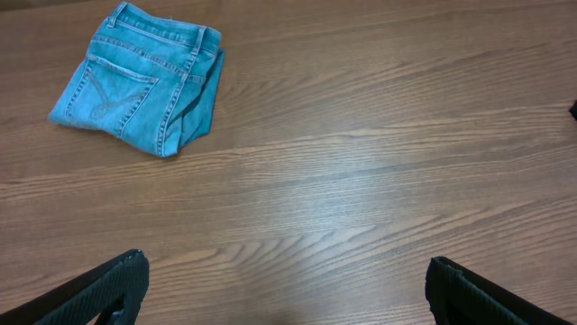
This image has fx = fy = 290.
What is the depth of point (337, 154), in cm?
49.9
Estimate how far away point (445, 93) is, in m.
0.526
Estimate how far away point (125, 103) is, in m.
0.474
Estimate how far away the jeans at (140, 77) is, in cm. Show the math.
True size ≈ 23.0 cm
Edge pixels: (84, 59), (213, 101)
Size in the image = √((213 − 84)² + (101 − 59)²) = 136 px
Distance = focal length × true size / size in the image = 290 × 23.0 / 136 = 49.0 cm
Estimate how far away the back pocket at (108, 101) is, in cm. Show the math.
True size ≈ 10.8 cm
Edge pixels: (99, 128), (121, 67)
Size in the image = √((121 − 99)² + (128 − 67)²) = 65 px
Distance = focal length × true size / size in the image = 290 × 10.8 / 65 = 48.2 cm
